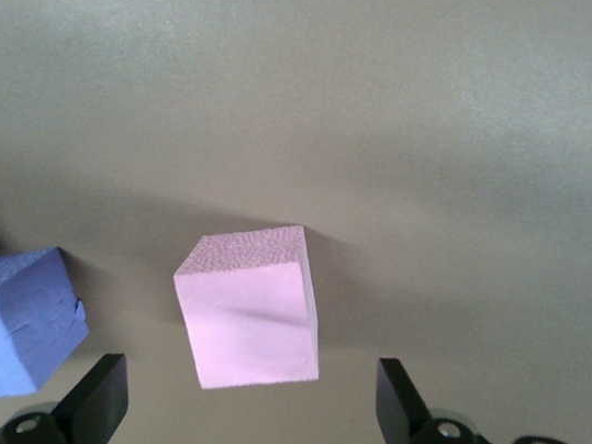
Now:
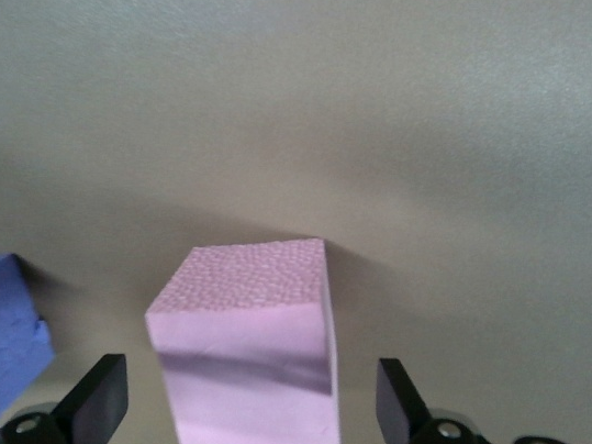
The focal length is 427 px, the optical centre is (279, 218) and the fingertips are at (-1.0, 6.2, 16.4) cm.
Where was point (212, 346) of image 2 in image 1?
[221, 299]
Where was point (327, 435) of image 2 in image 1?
[309, 365]
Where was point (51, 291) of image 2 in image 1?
[87, 277]
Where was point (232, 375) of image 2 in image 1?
[236, 321]
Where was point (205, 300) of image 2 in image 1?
[216, 265]
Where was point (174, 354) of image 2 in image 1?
[194, 306]
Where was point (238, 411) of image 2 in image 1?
[242, 349]
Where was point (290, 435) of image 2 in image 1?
[281, 367]
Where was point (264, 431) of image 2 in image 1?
[261, 364]
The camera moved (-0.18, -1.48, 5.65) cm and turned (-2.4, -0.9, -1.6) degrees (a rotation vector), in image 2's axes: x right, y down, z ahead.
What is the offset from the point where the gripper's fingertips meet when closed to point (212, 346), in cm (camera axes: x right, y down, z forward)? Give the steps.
In image 1: (221, 299)
Lens distortion: small
Corrected for the turn = (221, 299) rotated by (2.4, 0.9, 1.6) degrees = (226, 279)
Shift in y = 279 - 346 = -67 px
Pixels from centre = 279 - 218 = 61 px
Depth = (focal length * move down - pixels from centre * move ahead) / shift = (427 * (-1.48) - 61 * 5.65) / (-67) = (-631.96 - 344.65) / (-67) = -976.61 / (-67) = 14.6 cm
Right of the camera = (x - centre x) * depth / focal length = (212 - 279) * 14.6 / 427 = -2.3 cm
Down from the camera = (y - centre y) * depth / focal length = (346 - 218) * 14.6 / 427 = 4.4 cm
Offset = (right, down, depth) - fingertips = (-2.3, 4.4, 14.6) - (-1.0, 6.2, 16.4) = (-1.3, -1.8, -1.8) cm
If I closed now, would that point be between the fingertips? no
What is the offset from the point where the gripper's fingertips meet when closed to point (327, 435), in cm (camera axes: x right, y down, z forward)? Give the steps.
In image 1: (309, 365)
Lens distortion: small
Corrected for the turn = (309, 365) rotated by (2.4, 0.9, 1.6) degrees = (311, 346)
Shift in y = 346 - 435 = -89 px
Pixels from centre = 346 - 218 = 128 px
Depth = (focal length * move down - pixels from centre * move ahead) / shift = (427 * (-1.48) - 128 * 5.65) / (-89) = (-631.96 - 723.2) / (-89) = -1355.16 / (-89) = 15.2 cm
Right of the camera = (x - centre x) * depth / focal length = (327 - 279) * 15.2 / 427 = 1.7 cm
Down from the camera = (y - centre y) * depth / focal length = (435 - 218) * 15.2 / 427 = 7.7 cm
Offset = (right, down, depth) - fingertips = (1.7, 7.7, 15.2) - (-1.0, 6.2, 16.4) = (2.7, 1.5, -1.2) cm
If I closed now, would that point be between the fingertips? maybe
